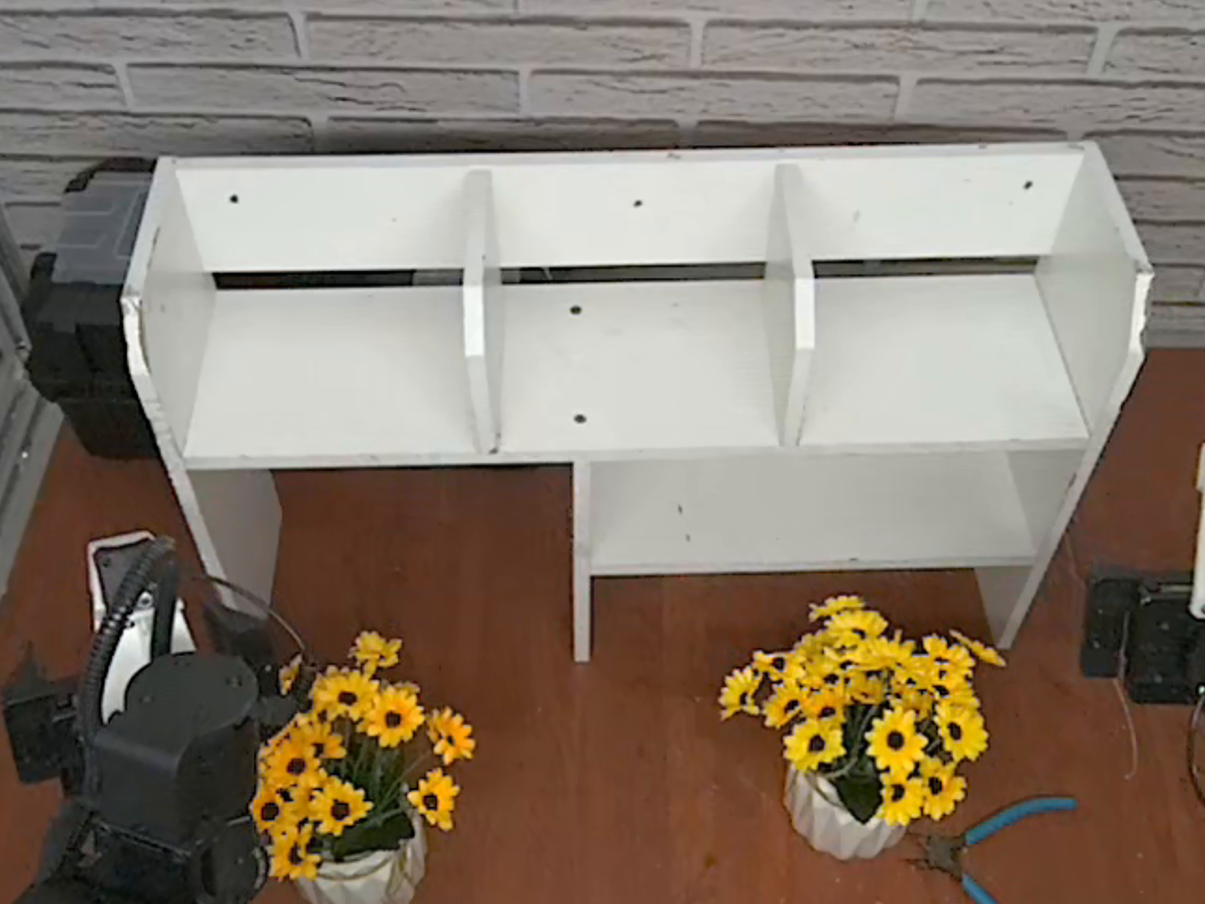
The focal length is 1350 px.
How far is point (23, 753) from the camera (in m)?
0.698
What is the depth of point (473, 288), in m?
0.759
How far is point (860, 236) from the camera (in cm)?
87.3
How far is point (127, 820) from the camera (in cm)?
58.8
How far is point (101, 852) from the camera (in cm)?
60.3
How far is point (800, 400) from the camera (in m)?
0.802
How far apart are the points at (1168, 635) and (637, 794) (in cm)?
39.8
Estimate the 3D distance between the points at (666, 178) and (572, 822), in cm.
44.4
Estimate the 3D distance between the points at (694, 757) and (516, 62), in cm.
55.5
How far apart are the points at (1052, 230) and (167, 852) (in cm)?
65.1
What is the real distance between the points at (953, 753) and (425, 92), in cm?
66.0
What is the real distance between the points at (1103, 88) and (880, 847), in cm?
62.1
